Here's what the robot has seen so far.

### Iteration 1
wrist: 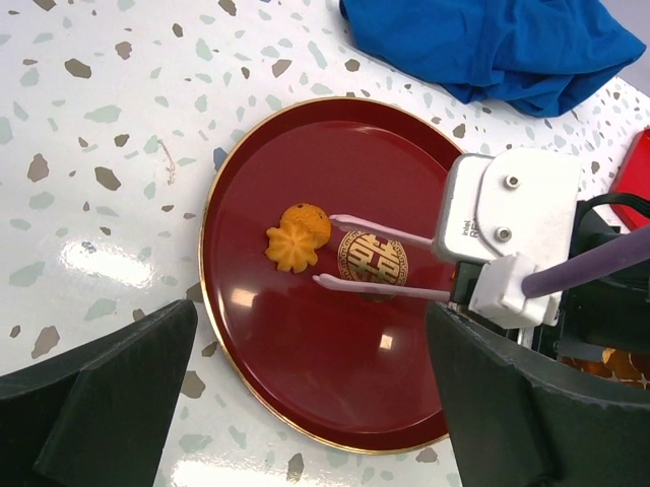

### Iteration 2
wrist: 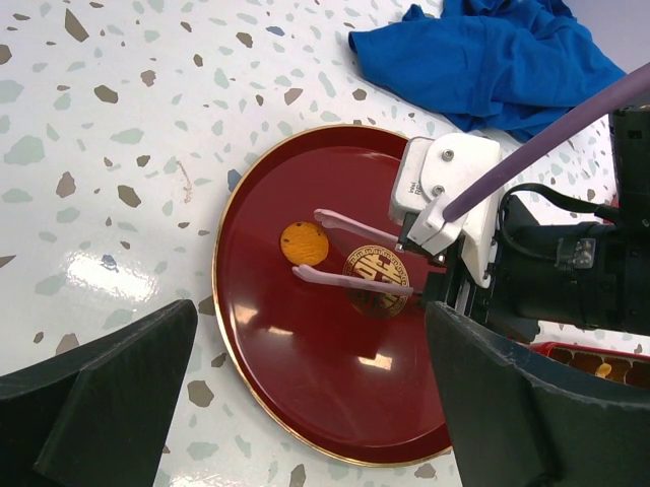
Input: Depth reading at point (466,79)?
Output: 449 mm.
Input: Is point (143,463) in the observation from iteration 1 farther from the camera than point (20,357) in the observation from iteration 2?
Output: Nope.
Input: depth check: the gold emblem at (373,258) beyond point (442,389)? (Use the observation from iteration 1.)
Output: Yep.
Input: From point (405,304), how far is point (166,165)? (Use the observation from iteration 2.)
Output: 245 mm.
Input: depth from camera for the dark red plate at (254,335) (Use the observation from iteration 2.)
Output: 312 mm.
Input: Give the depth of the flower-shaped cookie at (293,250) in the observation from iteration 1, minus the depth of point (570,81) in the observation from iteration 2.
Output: -135 mm.
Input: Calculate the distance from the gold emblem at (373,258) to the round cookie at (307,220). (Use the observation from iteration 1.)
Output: 70 mm.
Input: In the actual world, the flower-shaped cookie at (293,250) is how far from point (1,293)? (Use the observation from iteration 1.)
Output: 190 mm.
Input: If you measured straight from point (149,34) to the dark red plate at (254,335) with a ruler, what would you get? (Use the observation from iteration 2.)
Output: 287 mm.
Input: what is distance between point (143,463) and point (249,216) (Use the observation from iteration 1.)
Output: 230 mm.
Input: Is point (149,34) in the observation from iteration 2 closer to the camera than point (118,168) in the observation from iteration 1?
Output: Nope.
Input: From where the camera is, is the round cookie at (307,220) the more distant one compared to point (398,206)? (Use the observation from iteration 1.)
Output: Nope.
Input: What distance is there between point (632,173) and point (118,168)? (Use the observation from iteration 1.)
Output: 646 mm.
